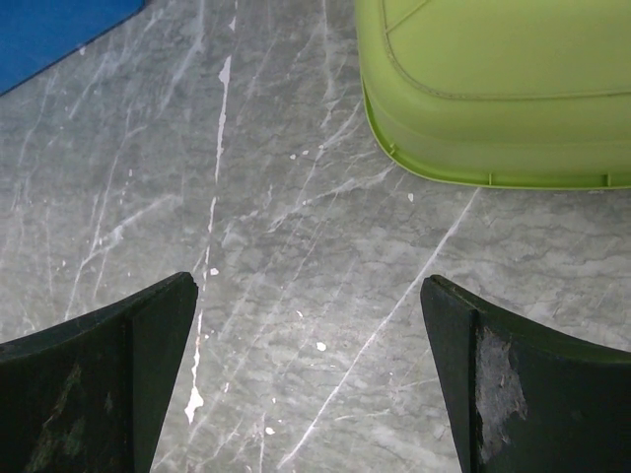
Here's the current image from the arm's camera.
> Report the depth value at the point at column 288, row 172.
29.4 centimetres.
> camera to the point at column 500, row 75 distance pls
16.0 centimetres.
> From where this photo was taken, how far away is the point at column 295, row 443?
31.5 centimetres.
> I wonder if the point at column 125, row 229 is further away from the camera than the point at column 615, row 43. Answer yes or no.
Yes.
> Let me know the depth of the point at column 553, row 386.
6.9 centimetres.
